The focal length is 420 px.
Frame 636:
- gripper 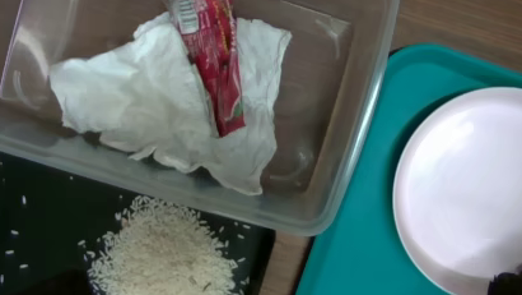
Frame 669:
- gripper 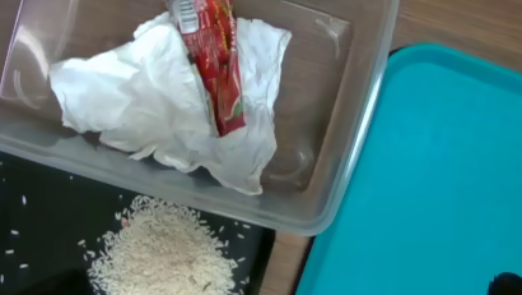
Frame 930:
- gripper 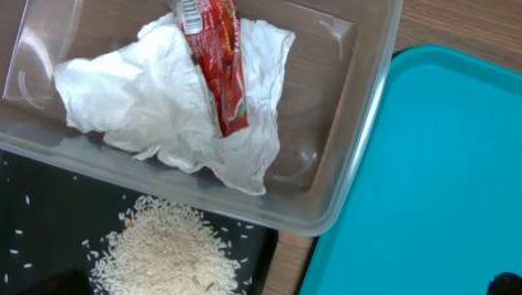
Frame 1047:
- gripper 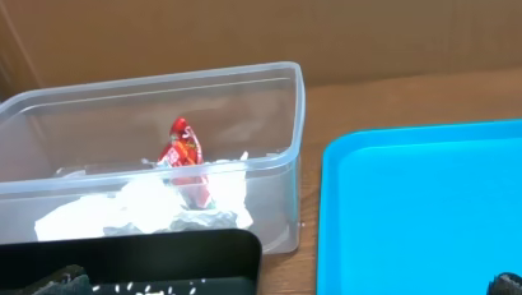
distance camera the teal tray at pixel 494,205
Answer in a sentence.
By my estimate, the teal tray at pixel 494,205 is 331 mm from the camera.
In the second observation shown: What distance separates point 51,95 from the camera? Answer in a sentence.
The photo places point 51,95 at a depth of 380 mm.
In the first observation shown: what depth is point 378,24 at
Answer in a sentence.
Along the camera's viewing axis, point 378,24 is 270 mm out.
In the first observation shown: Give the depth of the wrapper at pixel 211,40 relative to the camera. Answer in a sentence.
The z-distance from the camera to the wrapper at pixel 211,40 is 346 mm.
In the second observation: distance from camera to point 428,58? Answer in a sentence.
From where the picture was taken, point 428,58 is about 353 mm away.
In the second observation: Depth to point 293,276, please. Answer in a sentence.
The scene depth at point 293,276 is 375 mm.
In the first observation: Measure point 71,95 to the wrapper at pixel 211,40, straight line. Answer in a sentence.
Going straight from point 71,95 to the wrapper at pixel 211,40 covers 127 mm.
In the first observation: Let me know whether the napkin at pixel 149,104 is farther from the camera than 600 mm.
No
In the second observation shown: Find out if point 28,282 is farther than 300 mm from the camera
Yes
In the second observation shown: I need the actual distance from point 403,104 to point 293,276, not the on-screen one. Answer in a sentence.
As the crow flies, point 403,104 to point 293,276 is 184 mm.
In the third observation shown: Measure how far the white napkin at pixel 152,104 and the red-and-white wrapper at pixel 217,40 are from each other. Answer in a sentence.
The actual distance between the white napkin at pixel 152,104 and the red-and-white wrapper at pixel 217,40 is close to 77 mm.
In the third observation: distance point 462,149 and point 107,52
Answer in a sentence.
Taking depth into account, point 462,149 and point 107,52 are 330 mm apart.
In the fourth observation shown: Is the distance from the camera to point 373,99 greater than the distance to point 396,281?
Yes
